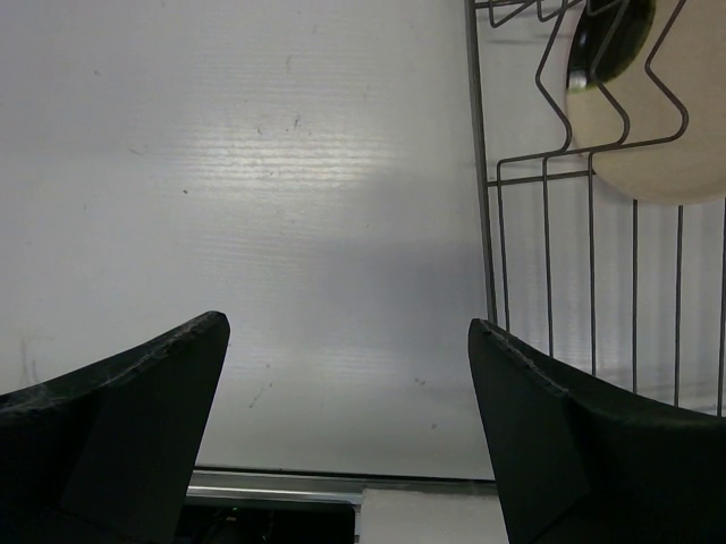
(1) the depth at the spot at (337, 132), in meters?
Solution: around 0.30 meters
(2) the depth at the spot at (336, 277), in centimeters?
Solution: around 32 centimeters
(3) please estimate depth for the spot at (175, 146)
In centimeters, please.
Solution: around 31 centimeters
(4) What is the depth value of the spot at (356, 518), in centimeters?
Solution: around 36 centimeters
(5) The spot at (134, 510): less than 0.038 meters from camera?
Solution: no
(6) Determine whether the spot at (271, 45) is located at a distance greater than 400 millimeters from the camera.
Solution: no
